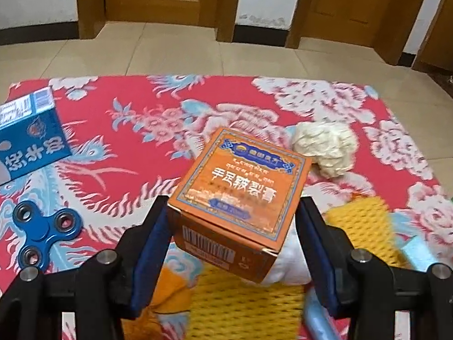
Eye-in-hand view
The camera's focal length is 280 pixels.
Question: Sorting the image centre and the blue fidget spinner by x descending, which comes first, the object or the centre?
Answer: the centre

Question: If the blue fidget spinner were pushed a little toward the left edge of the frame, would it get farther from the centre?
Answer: yes

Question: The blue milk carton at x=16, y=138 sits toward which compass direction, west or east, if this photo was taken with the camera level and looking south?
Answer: east

